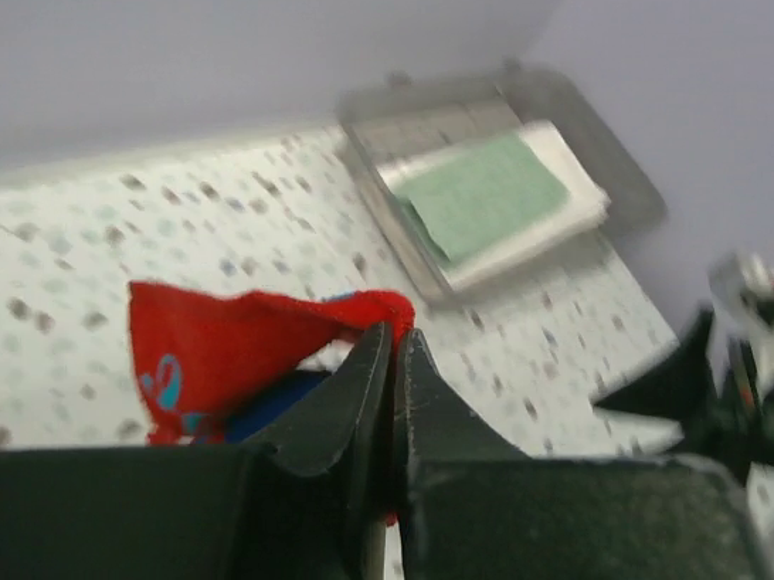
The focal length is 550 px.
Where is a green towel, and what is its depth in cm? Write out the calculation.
Position in the image: (475, 200)
Endpoints: (460, 154), (504, 237)
Size in pixels = √((504 − 460)² + (237 − 154)²) = 94 px
Physical size ≈ 13.1 cm
Distance from the camera = focal length × physical size ÷ size in pixels = 550 × 13.1 ÷ 94 = 76.6 cm
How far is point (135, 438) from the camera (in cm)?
46.7
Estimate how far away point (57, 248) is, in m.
0.523
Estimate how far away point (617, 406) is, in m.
0.445
